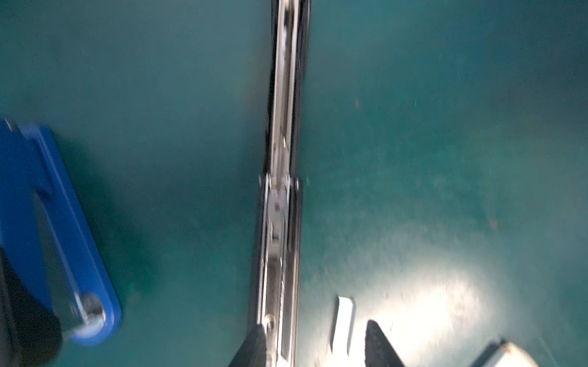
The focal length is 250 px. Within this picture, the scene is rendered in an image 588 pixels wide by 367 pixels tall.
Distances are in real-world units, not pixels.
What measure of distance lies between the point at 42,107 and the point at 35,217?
8.5cm

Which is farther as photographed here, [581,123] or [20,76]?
[20,76]

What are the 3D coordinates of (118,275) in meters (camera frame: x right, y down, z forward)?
(-0.130, 0.065, 0.199)

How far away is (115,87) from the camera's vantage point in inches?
8.03

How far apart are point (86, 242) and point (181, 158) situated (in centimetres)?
8.6

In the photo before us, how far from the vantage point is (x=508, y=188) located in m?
0.182

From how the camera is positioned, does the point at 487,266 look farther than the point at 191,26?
No

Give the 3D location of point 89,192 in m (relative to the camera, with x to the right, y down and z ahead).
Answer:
(-0.154, 0.006, 0.203)

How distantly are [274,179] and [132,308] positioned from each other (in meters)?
0.141

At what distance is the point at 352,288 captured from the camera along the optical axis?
18.7cm

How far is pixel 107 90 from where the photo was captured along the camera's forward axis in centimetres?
20.4

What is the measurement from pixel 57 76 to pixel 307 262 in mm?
233

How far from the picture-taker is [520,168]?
182 millimetres

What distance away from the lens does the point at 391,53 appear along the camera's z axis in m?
0.191

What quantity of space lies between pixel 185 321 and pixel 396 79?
0.778ft

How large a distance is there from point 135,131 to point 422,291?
9.81 inches

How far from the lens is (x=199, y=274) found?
0.195 m

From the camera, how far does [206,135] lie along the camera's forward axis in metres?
0.198

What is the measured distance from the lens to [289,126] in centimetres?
17.7

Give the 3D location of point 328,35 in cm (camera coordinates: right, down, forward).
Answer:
(2.8, -10.9, 19.5)
